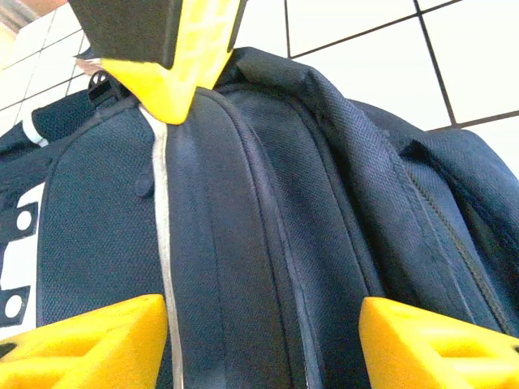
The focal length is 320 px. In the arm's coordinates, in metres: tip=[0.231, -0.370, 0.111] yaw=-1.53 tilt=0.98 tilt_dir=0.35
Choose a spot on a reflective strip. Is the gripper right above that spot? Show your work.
Reflective strip: pixel (159, 127)
Spot straight below the gripper: (338, 330)
Offset right in the image ~ -0.057 m
Offset up in the image ~ 0.089 m
Image right, in the arm's axes = (cos(yaw), sin(yaw)) = (cos(-1.53), sin(-1.53)) = (0.041, -0.999)
Image up, in the arm's axes = (-sin(yaw), cos(yaw)) = (0.999, 0.041)
Move = offset right * image right + offset up * image up = -0.057 * (0.041, -0.999) + 0.089 * (0.999, 0.041) = (0.087, 0.061) m
New position = tip + move = (0.231, -0.370) + (0.087, 0.061) = (0.318, -0.309) m
Length of the move = sqrt(0.087**2 + 0.061**2) = 0.106 m
Lined up (within 0.02 m)? 0.106 >= 0.02, so no
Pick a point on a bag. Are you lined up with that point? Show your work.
Bag: pixel (418, 203)
Spot straight below the gripper: (338, 330)
Offset right in the image ~ 0.048 m
Offset up in the image ~ 0.032 m
Image right, in the arm's axes = (cos(yaw), sin(yaw)) = (cos(-1.53), sin(-1.53)) = (0.041, -0.999)
Image up, in the arm's axes = (-sin(yaw), cos(yaw)) = (0.999, 0.041)
Move = offset right * image right + offset up * image up = 0.048 * (0.041, -0.999) + 0.032 * (0.999, 0.041) = (0.034, -0.047) m
New position = tip + move = (0.231, -0.370) + (0.034, -0.047) = (0.265, -0.417) m
Length of the move = sqrt(0.034**2 + (-0.047)**2) = 0.058 m
Lined up (within 0.02 m)? 0.058 >= 0.02, so no
